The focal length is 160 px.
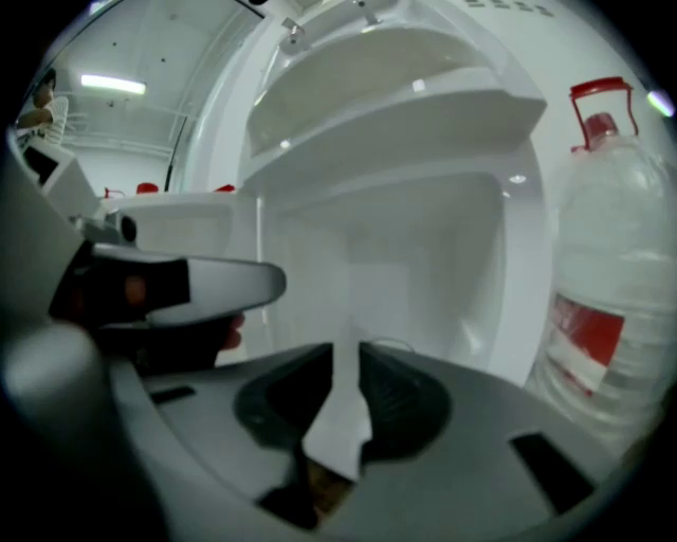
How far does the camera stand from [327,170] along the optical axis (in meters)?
0.138

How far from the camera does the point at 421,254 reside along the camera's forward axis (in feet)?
0.798

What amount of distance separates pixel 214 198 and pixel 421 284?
12.75 inches

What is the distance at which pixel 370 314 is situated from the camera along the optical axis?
0.977ft

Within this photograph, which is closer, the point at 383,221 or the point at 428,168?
the point at 428,168

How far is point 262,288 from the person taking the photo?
0.259 feet

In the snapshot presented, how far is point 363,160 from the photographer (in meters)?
0.119

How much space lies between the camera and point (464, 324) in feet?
0.658

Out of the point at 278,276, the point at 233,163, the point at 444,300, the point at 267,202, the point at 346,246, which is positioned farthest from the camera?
the point at 233,163

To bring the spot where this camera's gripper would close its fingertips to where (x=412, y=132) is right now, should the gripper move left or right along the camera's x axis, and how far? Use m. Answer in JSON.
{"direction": "right", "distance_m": 0.056}

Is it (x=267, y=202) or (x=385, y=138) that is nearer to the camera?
(x=385, y=138)

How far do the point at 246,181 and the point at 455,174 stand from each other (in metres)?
0.200

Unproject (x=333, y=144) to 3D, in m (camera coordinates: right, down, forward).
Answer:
(-0.005, -0.096, 0.106)

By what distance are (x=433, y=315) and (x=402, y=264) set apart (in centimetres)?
10.2

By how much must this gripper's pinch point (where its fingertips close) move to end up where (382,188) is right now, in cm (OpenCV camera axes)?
(4.3, -12.1, 2.1)

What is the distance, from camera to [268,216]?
0.191 m

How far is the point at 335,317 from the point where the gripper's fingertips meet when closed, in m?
0.191

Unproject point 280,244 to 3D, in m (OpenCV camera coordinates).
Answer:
(-0.078, -0.031, 0.200)

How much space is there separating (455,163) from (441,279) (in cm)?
18.7

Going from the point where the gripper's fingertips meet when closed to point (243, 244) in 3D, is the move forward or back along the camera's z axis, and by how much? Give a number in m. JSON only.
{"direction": "forward", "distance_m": 0.078}

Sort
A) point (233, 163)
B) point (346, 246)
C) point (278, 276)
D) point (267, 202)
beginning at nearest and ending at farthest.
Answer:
1. point (278, 276)
2. point (267, 202)
3. point (346, 246)
4. point (233, 163)

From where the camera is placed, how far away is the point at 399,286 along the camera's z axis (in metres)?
0.267

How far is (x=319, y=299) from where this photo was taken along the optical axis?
263mm

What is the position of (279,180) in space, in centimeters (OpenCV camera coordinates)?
(-6.6, -9.5, 15.5)

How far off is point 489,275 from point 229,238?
0.349 metres

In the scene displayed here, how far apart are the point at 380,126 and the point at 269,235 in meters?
0.171

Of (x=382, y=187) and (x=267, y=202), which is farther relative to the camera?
(x=267, y=202)
